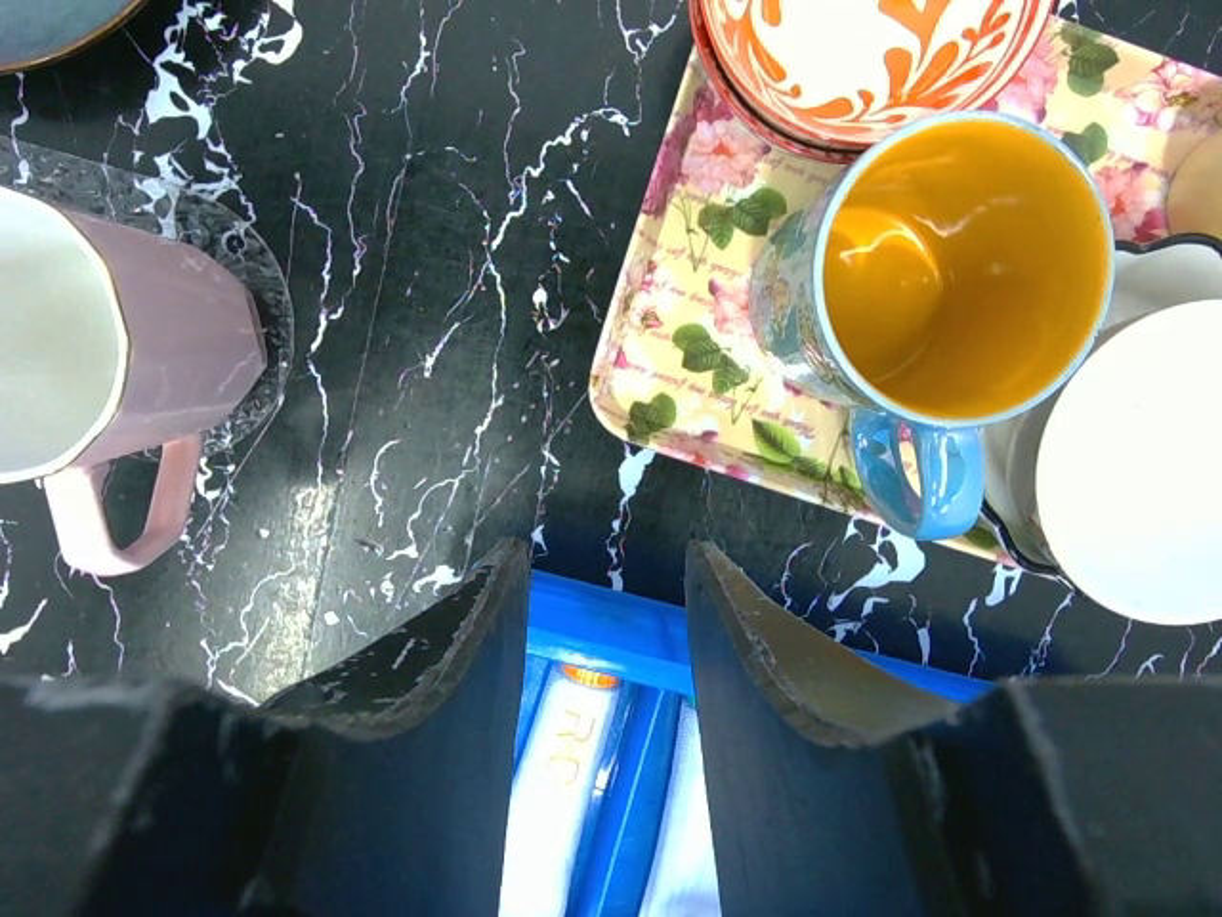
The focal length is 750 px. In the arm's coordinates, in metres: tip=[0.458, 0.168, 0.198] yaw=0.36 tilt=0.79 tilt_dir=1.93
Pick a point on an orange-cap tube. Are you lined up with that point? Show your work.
Orange-cap tube: at (569, 767)
Spot straight below the gripper: (614, 478)
Error right in the image ~ -0.020 m
Error up in the image ~ -0.121 m
Image right, in the arm's axes = (cos(yaw), sin(yaw)) = (cos(0.36), sin(0.36)) = (0.936, 0.352)
Image up, in the arm's axes = (-sin(yaw), cos(yaw)) = (-0.352, 0.936)
Move = error right * image right + error up * image up = -0.020 * (0.936, 0.352) + (-0.121) * (-0.352, 0.936) = (0.024, -0.120) m
New position = tip + move = (0.458, 0.168) + (0.024, -0.120) = (0.482, 0.048) m
Length of the move = sqrt(0.024**2 + (-0.120)**2) = 0.122 m
Lined up (within 0.02 m)? 0.122 >= 0.02, so no
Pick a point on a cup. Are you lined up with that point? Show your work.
Cup: at (955, 268)
Spot straight below the gripper: (614, 478)
Error right in the image ~ 0.133 m
Error up in the image ~ 0.084 m
Image right, in the arm's axes = (cos(yaw), sin(yaw)) = (cos(0.36), sin(0.36)) = (0.936, 0.352)
Image up, in the arm's axes = (-sin(yaw), cos(yaw)) = (-0.352, 0.936)
Move = error right * image right + error up * image up = 0.133 * (0.936, 0.352) + 0.084 * (-0.352, 0.936) = (0.095, 0.125) m
New position = tip + move = (0.458, 0.168) + (0.095, 0.125) = (0.553, 0.293) m
Length of the move = sqrt(0.095**2 + 0.125**2) = 0.157 m
Lined up (within 0.02 m)? 0.157 >= 0.02, so no
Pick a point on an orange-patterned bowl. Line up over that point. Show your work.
Orange-patterned bowl: at (871, 58)
Spot straight below the gripper: (614, 478)
Error right in the image ~ 0.099 m
Error up in the image ~ 0.163 m
Image right, in the arm's axes = (cos(yaw), sin(yaw)) = (cos(0.36), sin(0.36)) = (0.936, 0.352)
Image up, in the arm's axes = (-sin(yaw), cos(yaw)) = (-0.352, 0.936)
Move = error right * image right + error up * image up = 0.099 * (0.936, 0.352) + 0.163 * (-0.352, 0.936) = (0.035, 0.187) m
New position = tip + move = (0.458, 0.168) + (0.035, 0.187) = (0.493, 0.355) m
Length of the move = sqrt(0.035**2 + 0.187**2) = 0.190 m
Lined up before the move (within 0.02 m)? 0.190 >= 0.02, so no
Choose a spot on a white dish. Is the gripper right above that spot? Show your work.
White dish: at (1146, 476)
Spot straight below the gripper: (614, 478)
Error right in the image ~ 0.188 m
Error up in the image ~ 0.006 m
Image right, in the arm's axes = (cos(yaw), sin(yaw)) = (cos(0.36), sin(0.36)) = (0.936, 0.352)
Image up, in the arm's axes = (-sin(yaw), cos(yaw)) = (-0.352, 0.936)
Move = error right * image right + error up * image up = 0.188 * (0.936, 0.352) + 0.006 * (-0.352, 0.936) = (0.174, 0.072) m
New position = tip + move = (0.458, 0.168) + (0.174, 0.072) = (0.632, 0.240) m
Length of the move = sqrt(0.174**2 + 0.072**2) = 0.188 m
Lined up (within 0.02 m)? 0.188 >= 0.02, so no
